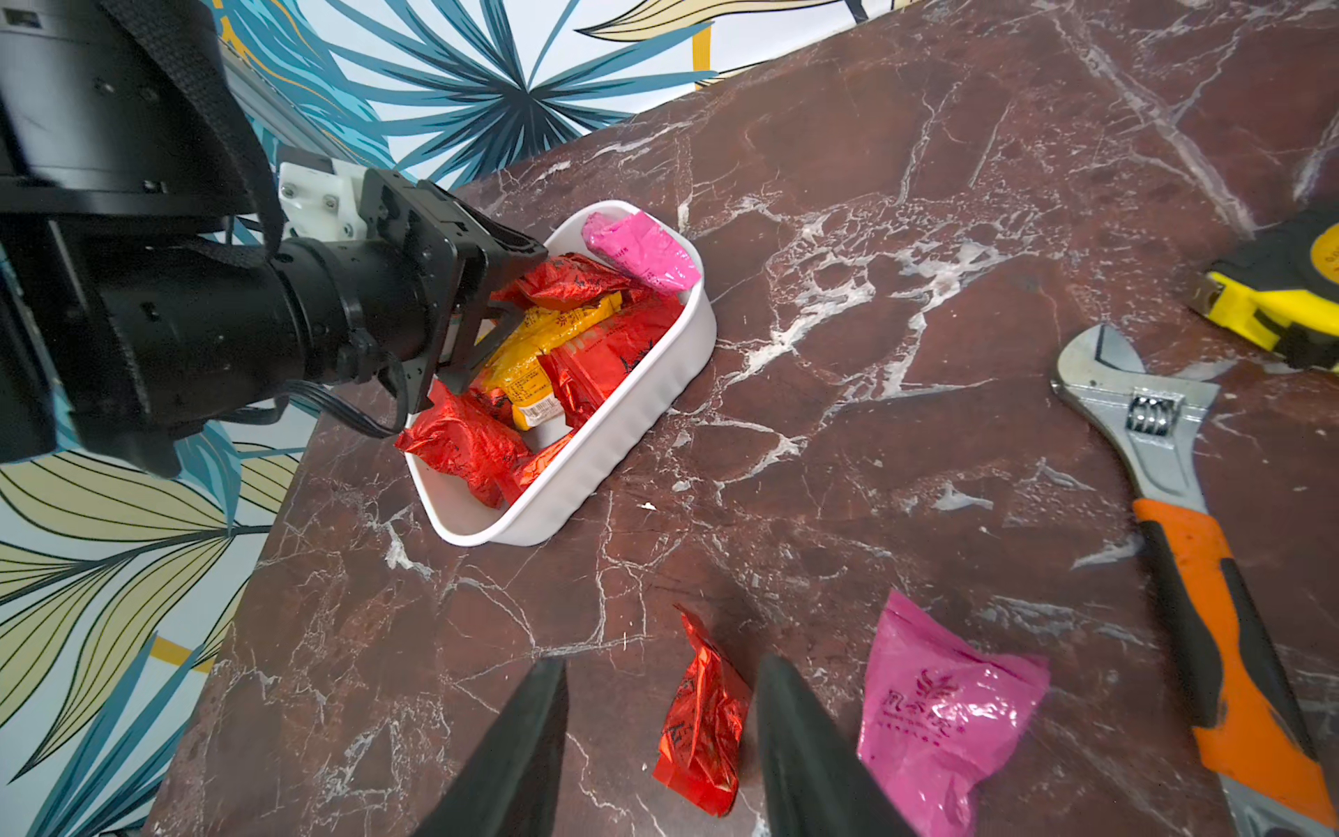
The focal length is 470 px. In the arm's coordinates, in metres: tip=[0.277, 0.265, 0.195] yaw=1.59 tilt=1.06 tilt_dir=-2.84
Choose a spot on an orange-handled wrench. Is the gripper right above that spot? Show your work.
Orange-handled wrench: at (1159, 464)
Spot straight below the gripper: (819, 696)
Error right in the picture ≈ 0.160 m
Error up in the picture ≈ 0.083 m
Picture right, in the arm's axes = (cos(yaw), sin(yaw)) = (cos(1.59), sin(1.59)) = (-0.019, 1.000)
Picture up, in the arm's axes = (-sin(yaw), cos(yaw)) = (-1.000, -0.019)
Move = error right * picture right + error up * picture up = 0.160 * (-0.019, 1.000) + 0.083 * (-1.000, -0.019) = (-0.086, 0.158) m
Target = tip + move = (0.277, 0.265) + (-0.086, 0.158) = (0.191, 0.423) m
Length of the move = sqrt((-0.086)^2 + 0.158^2) = 0.180 m
Lined up (within 0.02 m)? 0.180 >= 0.02, so no
